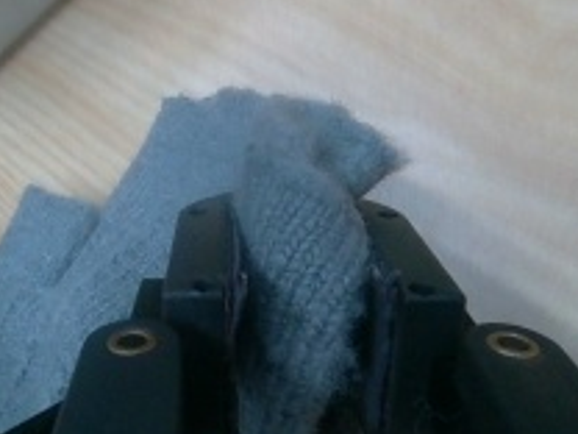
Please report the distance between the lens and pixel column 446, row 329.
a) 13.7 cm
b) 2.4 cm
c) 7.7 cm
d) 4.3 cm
c
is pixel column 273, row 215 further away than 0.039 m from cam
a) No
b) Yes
b
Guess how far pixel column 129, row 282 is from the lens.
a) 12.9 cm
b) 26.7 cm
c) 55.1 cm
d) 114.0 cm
a
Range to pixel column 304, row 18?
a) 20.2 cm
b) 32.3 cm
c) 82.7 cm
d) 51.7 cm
a
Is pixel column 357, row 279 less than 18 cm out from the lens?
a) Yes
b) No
a
